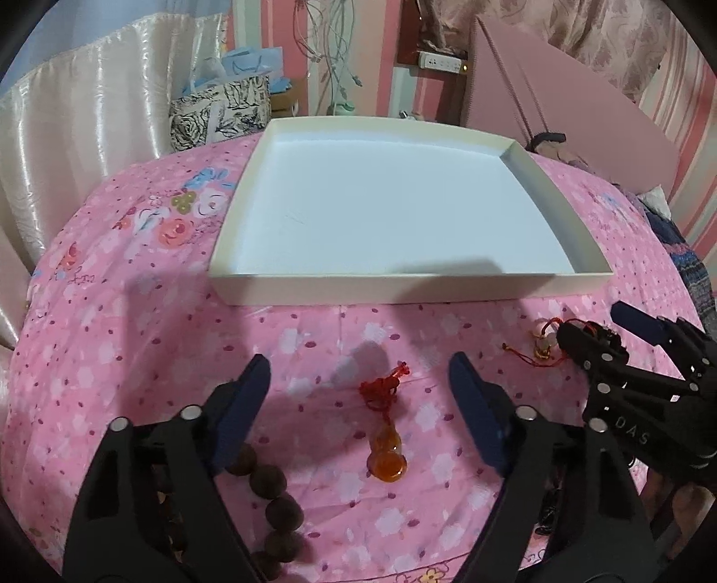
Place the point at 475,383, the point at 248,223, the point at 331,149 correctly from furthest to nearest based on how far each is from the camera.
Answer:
1. the point at 331,149
2. the point at 248,223
3. the point at 475,383

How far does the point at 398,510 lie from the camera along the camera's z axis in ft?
0.362

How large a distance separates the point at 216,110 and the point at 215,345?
0.506 meters

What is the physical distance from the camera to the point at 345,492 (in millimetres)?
116

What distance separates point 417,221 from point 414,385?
0.141 meters

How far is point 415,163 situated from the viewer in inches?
11.45

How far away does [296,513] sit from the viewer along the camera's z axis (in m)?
0.098

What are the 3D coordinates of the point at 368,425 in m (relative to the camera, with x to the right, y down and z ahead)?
(0.005, 0.077, 0.139)

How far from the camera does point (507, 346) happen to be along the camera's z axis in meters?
0.170

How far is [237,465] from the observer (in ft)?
0.362

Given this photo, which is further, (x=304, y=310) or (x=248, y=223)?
(x=248, y=223)

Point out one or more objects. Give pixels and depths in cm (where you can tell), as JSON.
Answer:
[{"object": "brown bead bracelet", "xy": [274, 493]}, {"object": "pink board", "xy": [569, 103]}, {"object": "empty white shallow tray", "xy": [403, 289], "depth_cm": 16.9}, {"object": "floral gift bag", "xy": [220, 112], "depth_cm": 44.4}, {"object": "orange gourd pendant", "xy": [386, 458], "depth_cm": 12.7}]

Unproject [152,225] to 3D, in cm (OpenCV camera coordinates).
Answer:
(-17.7, -5.2, 18.6)

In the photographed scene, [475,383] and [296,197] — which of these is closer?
[475,383]

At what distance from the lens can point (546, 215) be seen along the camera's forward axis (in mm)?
263

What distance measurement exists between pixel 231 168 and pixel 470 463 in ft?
1.070

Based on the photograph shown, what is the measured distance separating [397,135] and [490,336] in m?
0.265

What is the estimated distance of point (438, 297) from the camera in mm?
181
